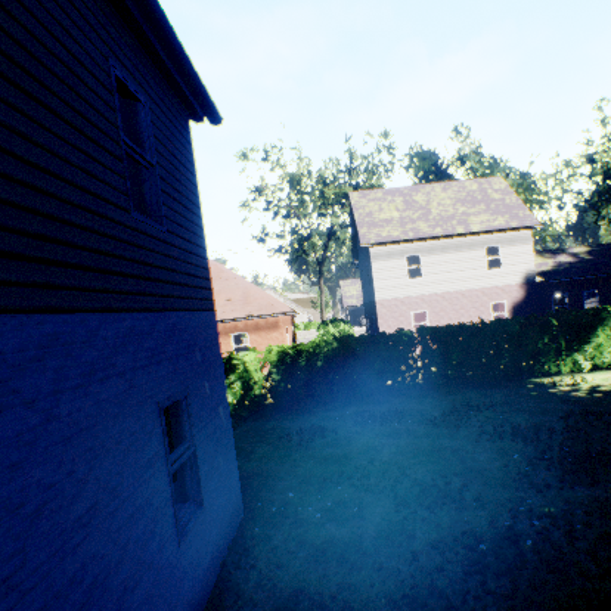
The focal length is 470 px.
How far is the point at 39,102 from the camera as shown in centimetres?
375

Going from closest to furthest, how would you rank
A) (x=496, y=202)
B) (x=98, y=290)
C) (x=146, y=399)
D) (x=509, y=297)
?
(x=98, y=290), (x=146, y=399), (x=509, y=297), (x=496, y=202)

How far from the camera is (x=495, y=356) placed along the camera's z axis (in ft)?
54.7

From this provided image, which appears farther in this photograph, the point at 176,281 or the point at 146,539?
the point at 176,281

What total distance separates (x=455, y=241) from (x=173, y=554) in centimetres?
2673

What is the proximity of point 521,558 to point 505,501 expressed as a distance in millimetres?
1751

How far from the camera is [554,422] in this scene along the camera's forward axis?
10.4 metres

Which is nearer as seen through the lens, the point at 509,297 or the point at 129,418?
the point at 129,418

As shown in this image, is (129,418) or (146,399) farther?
(146,399)

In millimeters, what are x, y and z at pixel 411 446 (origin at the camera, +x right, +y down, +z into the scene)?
(2430, 3221, 10348)

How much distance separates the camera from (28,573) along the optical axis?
2.82m

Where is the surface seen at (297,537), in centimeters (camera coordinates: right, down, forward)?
(-9, 347, 689)

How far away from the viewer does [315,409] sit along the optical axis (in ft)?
52.2

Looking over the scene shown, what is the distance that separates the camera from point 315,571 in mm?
5881

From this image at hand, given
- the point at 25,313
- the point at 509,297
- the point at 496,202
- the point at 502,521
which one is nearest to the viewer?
the point at 25,313

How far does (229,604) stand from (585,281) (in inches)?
1167

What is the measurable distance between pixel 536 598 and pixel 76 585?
4357mm

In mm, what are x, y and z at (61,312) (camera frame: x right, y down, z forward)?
(-1695, 62, 3585)

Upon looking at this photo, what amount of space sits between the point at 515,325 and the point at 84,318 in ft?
47.7

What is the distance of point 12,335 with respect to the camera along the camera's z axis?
9.96 ft

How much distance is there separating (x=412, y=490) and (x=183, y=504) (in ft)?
12.7

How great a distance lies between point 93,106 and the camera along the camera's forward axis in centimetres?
465

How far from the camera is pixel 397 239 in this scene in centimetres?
2847
